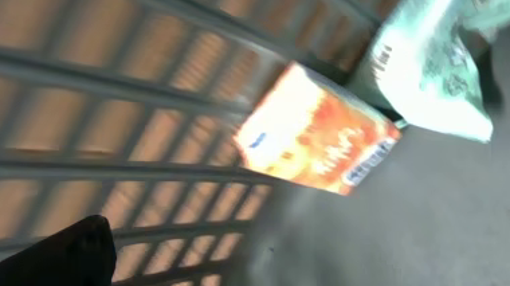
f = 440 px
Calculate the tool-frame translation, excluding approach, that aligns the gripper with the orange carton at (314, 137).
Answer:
left: 0.1 inches; down: 1.5 inches
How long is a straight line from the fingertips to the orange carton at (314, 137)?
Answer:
roughly 4.3 inches
